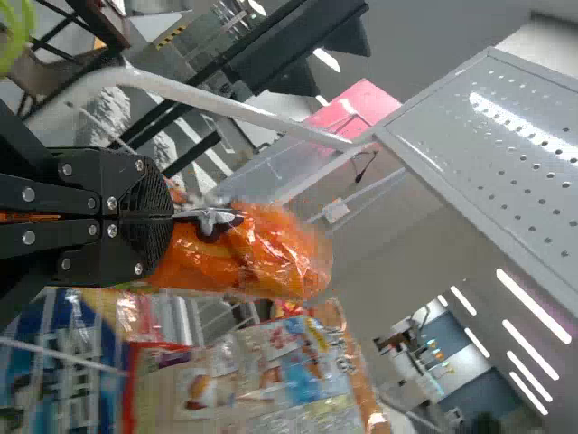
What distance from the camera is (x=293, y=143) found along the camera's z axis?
2.19 metres

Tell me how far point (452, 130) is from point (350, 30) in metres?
1.61

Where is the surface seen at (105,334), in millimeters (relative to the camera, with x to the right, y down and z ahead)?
(-192, 122, 361)

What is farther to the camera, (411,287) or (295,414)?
(411,287)

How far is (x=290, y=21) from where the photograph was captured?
169.7 centimetres

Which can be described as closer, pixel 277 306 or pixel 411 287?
pixel 277 306

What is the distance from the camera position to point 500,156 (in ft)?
1.17

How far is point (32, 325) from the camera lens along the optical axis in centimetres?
34.9

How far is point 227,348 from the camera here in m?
0.32

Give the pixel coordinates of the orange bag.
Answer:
(254, 254)

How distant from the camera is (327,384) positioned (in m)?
0.30

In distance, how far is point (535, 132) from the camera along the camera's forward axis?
0.35m

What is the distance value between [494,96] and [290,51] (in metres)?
1.52

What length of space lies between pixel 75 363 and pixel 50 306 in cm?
6.9

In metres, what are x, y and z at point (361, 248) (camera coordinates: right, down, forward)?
(0.318, 0.155, 1.653)

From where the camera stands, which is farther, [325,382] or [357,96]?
[357,96]

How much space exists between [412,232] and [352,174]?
45.4cm

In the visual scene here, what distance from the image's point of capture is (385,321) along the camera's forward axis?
196.7 centimetres
